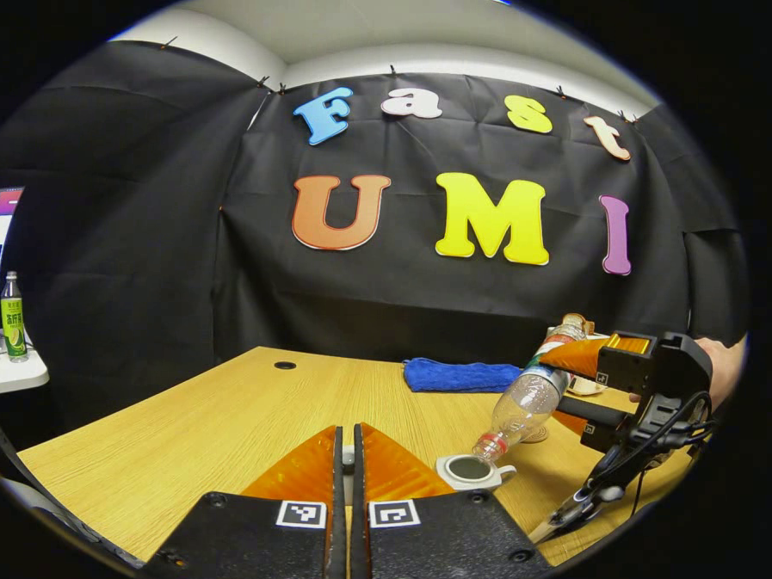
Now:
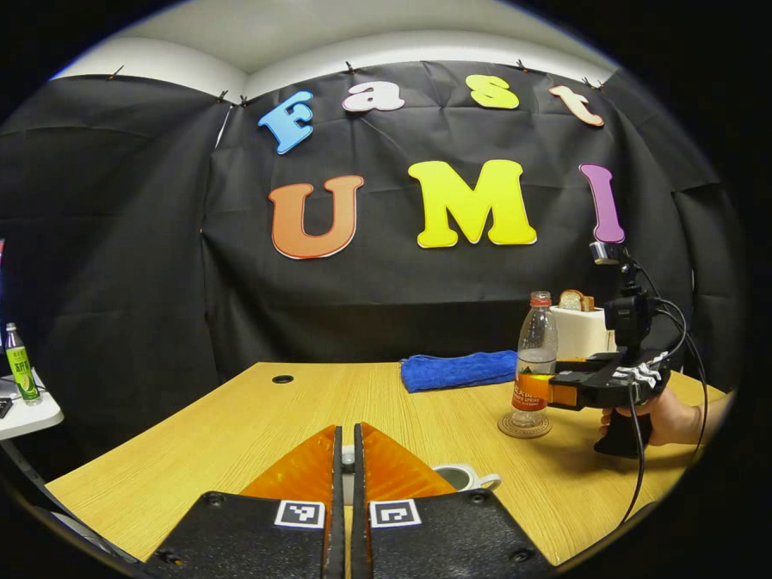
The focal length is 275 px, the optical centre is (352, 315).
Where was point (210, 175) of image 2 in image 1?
[238, 156]
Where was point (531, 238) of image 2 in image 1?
[543, 260]
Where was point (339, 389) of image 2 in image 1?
[342, 381]
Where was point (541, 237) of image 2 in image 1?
[553, 259]
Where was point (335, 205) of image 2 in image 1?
[359, 201]
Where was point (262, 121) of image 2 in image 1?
[298, 111]
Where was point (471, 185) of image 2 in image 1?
[494, 201]
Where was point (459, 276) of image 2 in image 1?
[470, 287]
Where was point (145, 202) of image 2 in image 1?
[170, 171]
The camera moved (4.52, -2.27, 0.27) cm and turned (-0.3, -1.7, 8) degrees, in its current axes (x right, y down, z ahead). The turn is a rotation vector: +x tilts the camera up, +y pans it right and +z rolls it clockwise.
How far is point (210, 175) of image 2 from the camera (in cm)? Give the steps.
Match in image 1: (238, 156)
Lens distortion: too large to triangulate
Depth ~ 84.9 cm
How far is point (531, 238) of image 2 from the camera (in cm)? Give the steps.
Match in image 1: (543, 260)
Lens distortion: too large to triangulate
Depth ~ 63.6 cm
